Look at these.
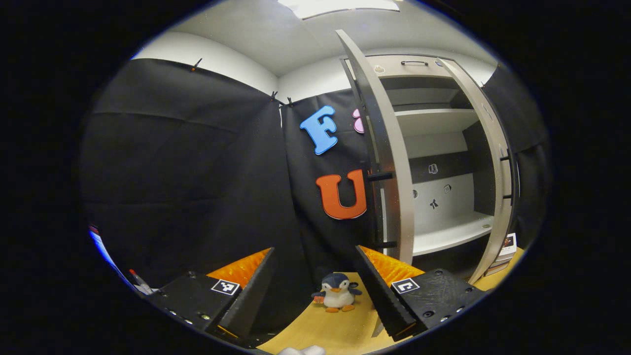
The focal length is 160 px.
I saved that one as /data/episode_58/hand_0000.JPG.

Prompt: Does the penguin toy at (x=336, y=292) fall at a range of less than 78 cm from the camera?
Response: Yes

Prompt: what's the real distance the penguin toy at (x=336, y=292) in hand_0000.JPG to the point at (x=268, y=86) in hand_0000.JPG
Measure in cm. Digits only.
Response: 193.0

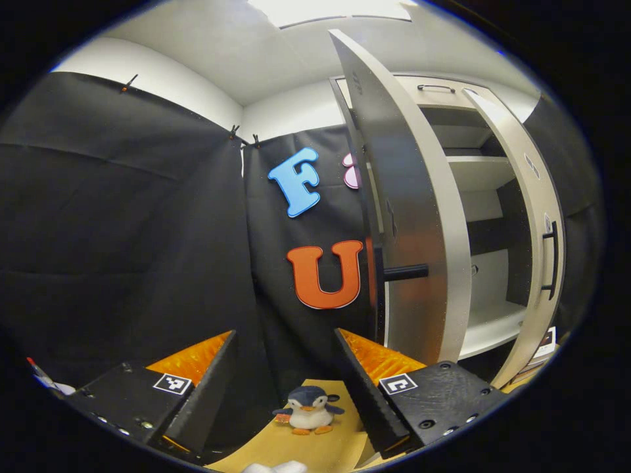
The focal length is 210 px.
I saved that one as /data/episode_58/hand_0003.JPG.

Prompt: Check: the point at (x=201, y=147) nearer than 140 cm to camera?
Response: Yes

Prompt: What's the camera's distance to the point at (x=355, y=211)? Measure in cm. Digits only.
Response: 89.2

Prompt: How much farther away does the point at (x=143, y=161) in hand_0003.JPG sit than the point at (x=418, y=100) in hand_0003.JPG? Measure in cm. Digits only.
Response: 12.7

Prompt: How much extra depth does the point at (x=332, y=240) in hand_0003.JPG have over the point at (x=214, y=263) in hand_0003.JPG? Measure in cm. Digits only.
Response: 19.9

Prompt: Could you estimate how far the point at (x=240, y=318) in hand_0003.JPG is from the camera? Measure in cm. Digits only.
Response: 79.4

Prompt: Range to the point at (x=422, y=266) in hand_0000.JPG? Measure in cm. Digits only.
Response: 43.1

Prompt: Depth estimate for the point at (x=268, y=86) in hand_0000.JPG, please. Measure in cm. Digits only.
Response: 134.0

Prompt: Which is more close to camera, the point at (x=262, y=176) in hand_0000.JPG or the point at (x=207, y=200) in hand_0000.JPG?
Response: point at (x=207, y=200) in hand_0000.JPG

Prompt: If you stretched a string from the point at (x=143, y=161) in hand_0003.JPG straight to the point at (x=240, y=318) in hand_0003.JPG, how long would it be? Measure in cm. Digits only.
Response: 78.9

